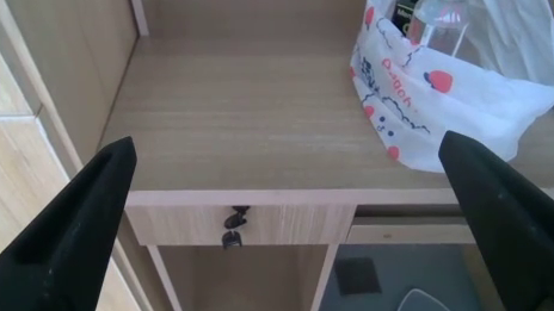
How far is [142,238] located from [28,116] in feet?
0.773

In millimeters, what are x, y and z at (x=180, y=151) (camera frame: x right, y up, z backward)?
(-116, 2, -468)

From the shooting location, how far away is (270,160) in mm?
469

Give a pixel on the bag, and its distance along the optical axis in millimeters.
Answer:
[441, 85], 425 millimeters

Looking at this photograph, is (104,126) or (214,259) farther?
(214,259)

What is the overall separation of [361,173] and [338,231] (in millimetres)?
109

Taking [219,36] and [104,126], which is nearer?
[104,126]

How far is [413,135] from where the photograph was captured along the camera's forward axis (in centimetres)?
46.0

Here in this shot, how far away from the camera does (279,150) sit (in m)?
0.478

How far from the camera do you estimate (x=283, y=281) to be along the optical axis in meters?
0.943

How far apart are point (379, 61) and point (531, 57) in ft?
0.630

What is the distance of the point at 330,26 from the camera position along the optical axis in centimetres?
66.7

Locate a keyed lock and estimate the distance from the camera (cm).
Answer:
[233,226], 47.0 cm

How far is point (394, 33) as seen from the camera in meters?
0.449

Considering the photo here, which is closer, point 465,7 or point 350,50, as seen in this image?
point 465,7

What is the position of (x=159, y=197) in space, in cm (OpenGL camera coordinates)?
(-13.3, -4.9, -43.4)

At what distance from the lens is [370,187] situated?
1.479 feet

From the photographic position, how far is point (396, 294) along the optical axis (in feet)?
3.491

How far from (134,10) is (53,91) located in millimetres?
291
